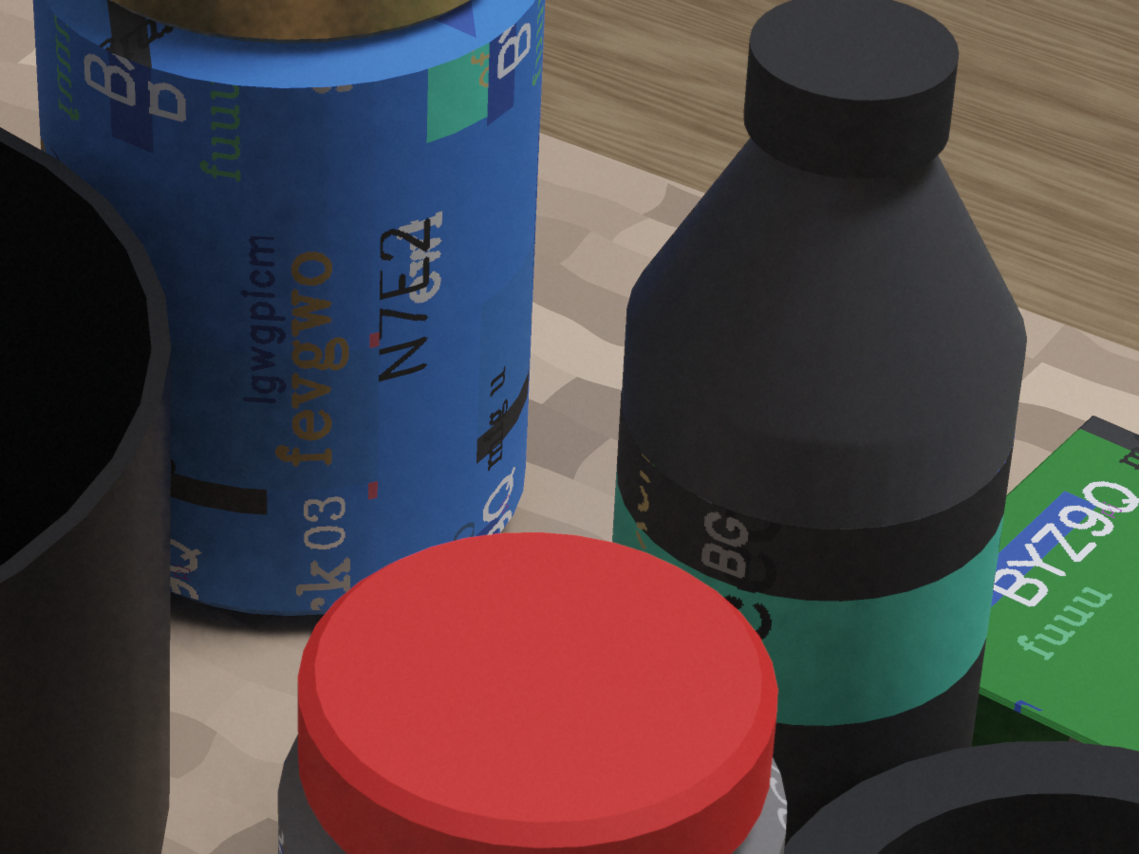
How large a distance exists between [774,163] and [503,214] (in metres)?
0.113

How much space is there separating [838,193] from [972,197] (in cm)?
192.9

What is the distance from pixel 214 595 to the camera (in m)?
0.656

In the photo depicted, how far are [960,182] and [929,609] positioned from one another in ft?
6.291

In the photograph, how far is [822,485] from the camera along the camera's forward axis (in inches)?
20.96

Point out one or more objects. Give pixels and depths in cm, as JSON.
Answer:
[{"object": "bottle", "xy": [832, 396], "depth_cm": 52.7}]

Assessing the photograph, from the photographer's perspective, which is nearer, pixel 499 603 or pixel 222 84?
pixel 499 603

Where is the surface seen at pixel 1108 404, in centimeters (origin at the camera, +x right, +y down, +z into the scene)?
(10.7, -0.4, 72.8)

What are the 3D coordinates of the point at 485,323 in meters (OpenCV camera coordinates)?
(-0.015, -0.018, 0.641)

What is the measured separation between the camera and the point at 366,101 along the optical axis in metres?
0.596

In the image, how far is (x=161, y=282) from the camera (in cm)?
61.9

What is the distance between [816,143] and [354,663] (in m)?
0.129

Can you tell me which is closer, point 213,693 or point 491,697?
point 491,697

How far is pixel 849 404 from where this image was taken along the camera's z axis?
20.75 inches

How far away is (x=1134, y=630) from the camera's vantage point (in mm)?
636

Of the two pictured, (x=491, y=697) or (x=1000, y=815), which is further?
(x=1000, y=815)

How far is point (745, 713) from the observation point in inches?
16.57

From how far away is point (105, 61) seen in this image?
0.600m
